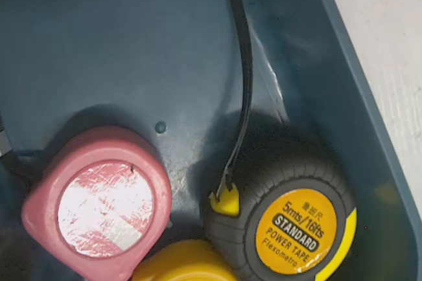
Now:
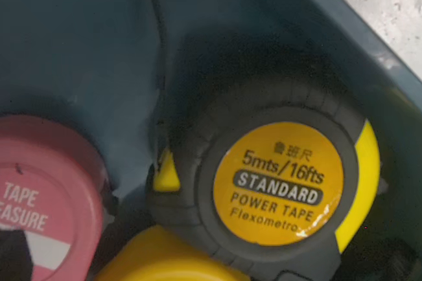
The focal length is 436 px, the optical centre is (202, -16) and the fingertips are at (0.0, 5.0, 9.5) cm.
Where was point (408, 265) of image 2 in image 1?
out of view
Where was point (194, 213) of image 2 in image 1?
[241, 234]
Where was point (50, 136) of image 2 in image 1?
[153, 151]
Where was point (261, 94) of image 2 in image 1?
[305, 168]
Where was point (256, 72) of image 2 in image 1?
[308, 152]
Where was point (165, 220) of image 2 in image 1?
[215, 234]
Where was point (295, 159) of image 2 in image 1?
[312, 217]
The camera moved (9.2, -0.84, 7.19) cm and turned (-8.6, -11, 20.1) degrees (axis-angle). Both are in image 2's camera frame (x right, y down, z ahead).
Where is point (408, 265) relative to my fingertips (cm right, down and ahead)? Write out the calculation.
In image 1: out of view, so can't triangulate
Depth ≈ 13.9 cm
Right of the camera ≈ 6.5 cm
Down from the camera ≈ 8.4 cm
Offset = (right, down, depth) − fingertips = (6.5, 8.4, 13.9) − (0.0, 5.0, 9.5) = (6.5, 3.4, 4.4) cm
Is that point where the fingertips would close? no
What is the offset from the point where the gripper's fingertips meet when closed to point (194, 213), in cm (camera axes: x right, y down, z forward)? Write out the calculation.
In image 1: (241, 234)
Lens distortion: small
Without the rotation = (241, 234) rotated by (8.6, 11, -20.1) degrees = (393, 123)
Parallax in x = 393 − 194 = 199 px
Pixels from centre = 393 − 202 = 191 px
Depth = (focal length × move right − pixels from centre × move ahead) ÷ parallax = (436 × 9.2 − 191 × 7.19) ÷ 199 = (4011.2 − 1373.29) ÷ 199 = 2637.91 ÷ 199 = 13.3 cm
Right of the camera ≈ -0.3 cm
Down from the camera ≈ 6.5 cm
Offset = (right, down, depth) − fingertips = (-0.3, 6.5, 13.3) − (0.0, 5.0, 9.5) = (-0.3, 1.5, 3.8) cm
Is that point where the fingertips would close? no
